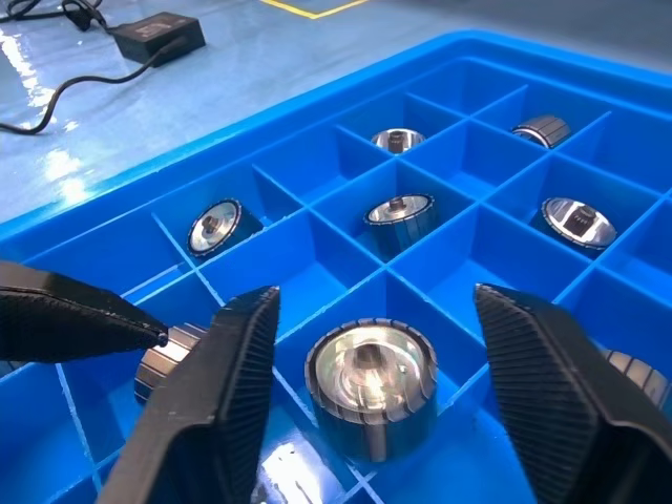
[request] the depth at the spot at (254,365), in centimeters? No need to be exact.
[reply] Estimated at 8 cm.
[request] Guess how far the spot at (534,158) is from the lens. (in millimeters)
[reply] I'd estimate 214 mm.
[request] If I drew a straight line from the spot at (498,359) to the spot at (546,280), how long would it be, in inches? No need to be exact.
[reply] The distance is about 4 in.
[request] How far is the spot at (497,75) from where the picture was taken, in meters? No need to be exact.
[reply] About 0.26 m.
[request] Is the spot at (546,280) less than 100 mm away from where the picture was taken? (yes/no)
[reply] No.
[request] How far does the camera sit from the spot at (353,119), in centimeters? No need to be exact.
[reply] The depth is 26 cm.
